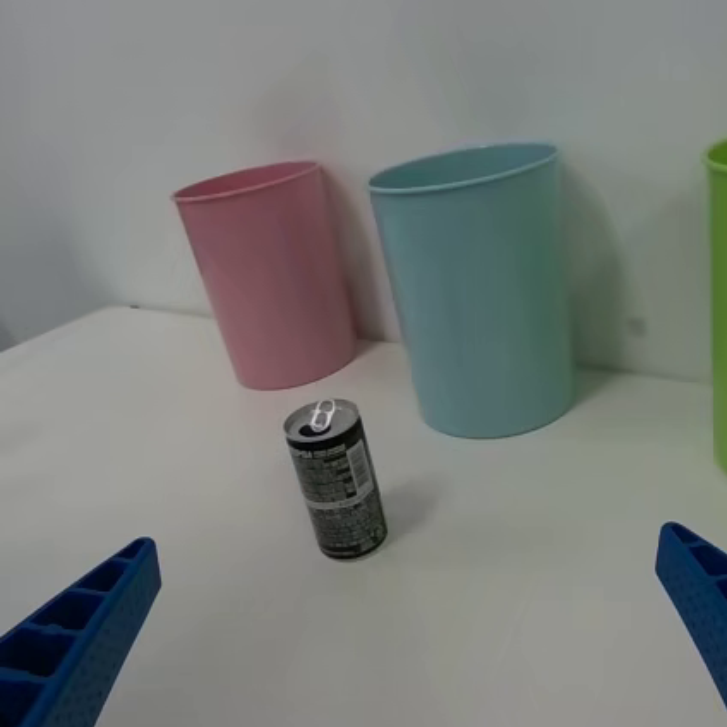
**Judging by the image, how wide do you think the can is?
(a) 3 cm
(b) 1 cm
(c) 5 cm**
c

**From this vantage point, how far off is the can?
(a) 7 cm
(b) 13 cm
(c) 45 cm
(d) 24 cm**
c

**Length of the can?
(a) 3 cm
(b) 11 cm
(c) 1 cm
(d) 6 cm**
b

